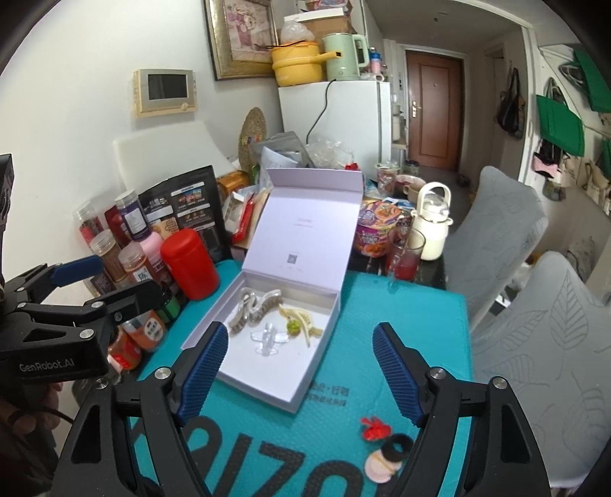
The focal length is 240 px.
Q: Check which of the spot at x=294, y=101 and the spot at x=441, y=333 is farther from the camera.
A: I'd go with the spot at x=294, y=101.
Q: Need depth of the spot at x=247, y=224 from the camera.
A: Roughly 0.566m from the viewpoint.
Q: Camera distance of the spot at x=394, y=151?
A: 1.475m from the camera.
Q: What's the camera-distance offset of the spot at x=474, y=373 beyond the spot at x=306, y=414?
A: 0.063m.
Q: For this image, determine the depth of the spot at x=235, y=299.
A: 0.500m from the camera.
